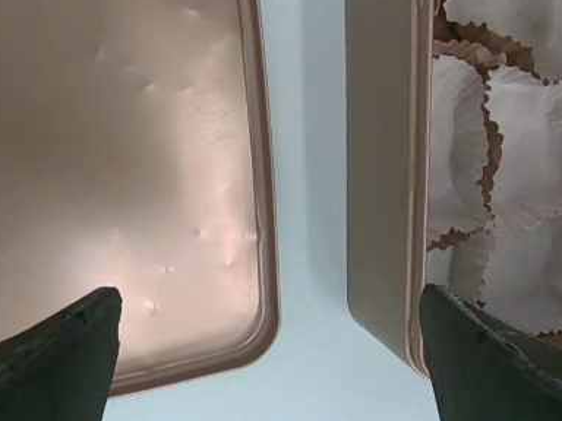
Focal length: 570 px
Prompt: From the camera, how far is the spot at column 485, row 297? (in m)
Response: roughly 0.278 m

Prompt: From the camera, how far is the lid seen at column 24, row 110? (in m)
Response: roughly 0.209 m

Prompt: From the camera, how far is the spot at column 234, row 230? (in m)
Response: roughly 0.248 m

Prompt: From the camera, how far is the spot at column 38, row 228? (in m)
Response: roughly 0.220 m

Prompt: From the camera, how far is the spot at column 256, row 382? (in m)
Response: roughly 0.271 m

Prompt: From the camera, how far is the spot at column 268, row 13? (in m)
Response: roughly 0.234 m

